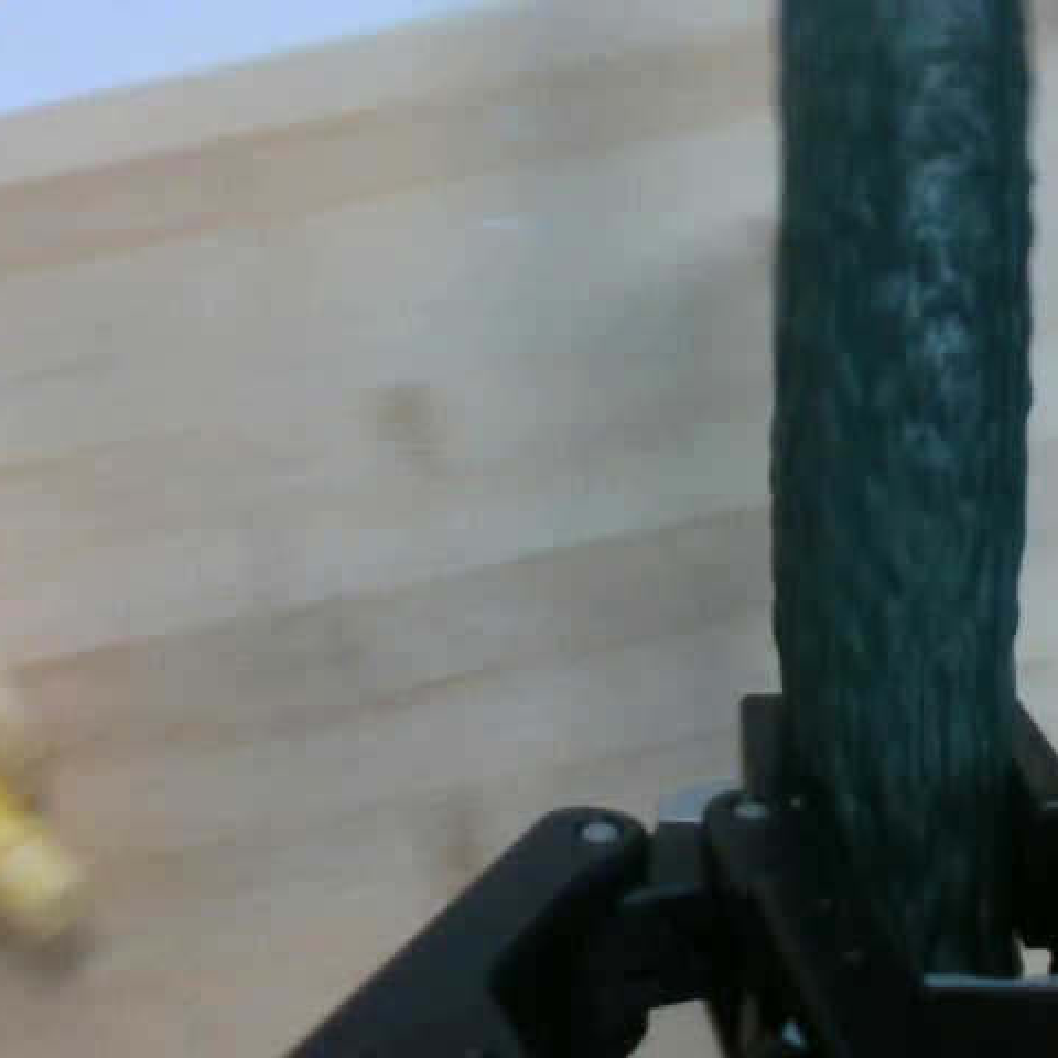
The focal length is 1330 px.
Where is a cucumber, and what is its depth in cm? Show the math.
Position in the image: (902, 463)
Edge pixels: (771, 483), (1025, 487)
Size in the image = sqrt((1025 - 771)**2 + (487 - 483)**2) = 254 px
True size ~ 2.8 cm
Depth = focal length * true size / size in the image = 1330 * 2.8 / 254 = 14.7 cm
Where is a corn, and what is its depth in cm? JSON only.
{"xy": [3, 847], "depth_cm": 26.0}
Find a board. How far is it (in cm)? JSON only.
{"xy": [353, 488], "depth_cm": 31.0}
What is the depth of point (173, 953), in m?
0.287
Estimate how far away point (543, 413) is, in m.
0.314
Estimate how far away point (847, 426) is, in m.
0.145
